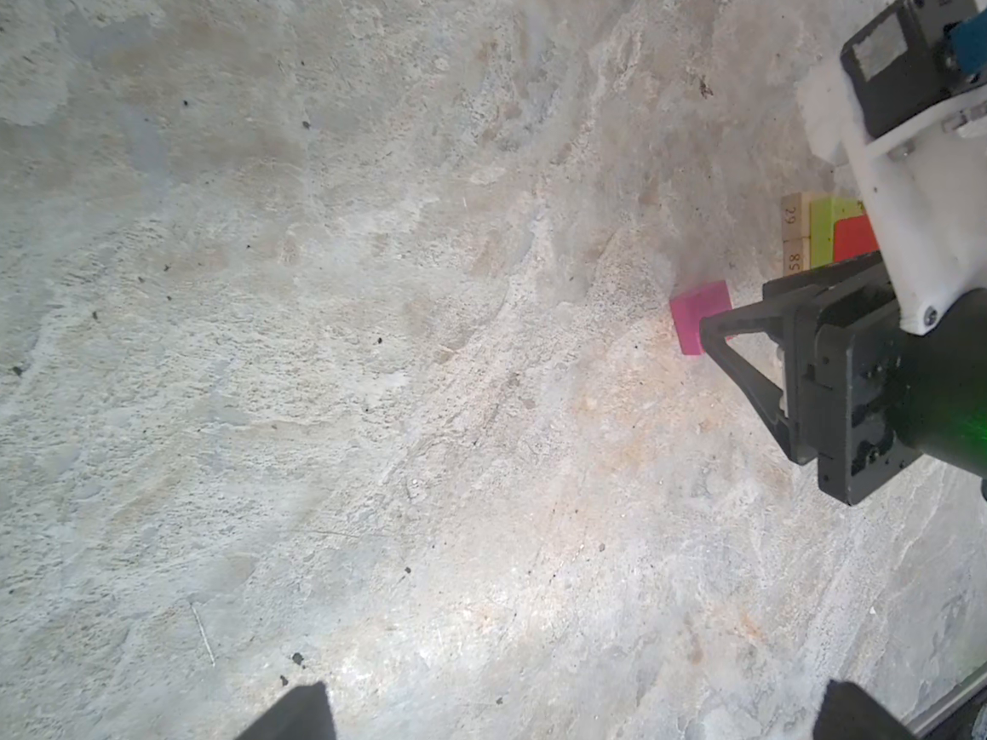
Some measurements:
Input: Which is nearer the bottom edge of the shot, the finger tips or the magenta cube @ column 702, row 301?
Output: The finger tips are nearer the bottom of the shot than the magenta cube @ column 702, row 301.
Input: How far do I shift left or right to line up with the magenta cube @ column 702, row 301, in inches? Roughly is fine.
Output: Something like 3 in right.
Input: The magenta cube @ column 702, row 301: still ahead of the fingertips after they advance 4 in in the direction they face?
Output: yes
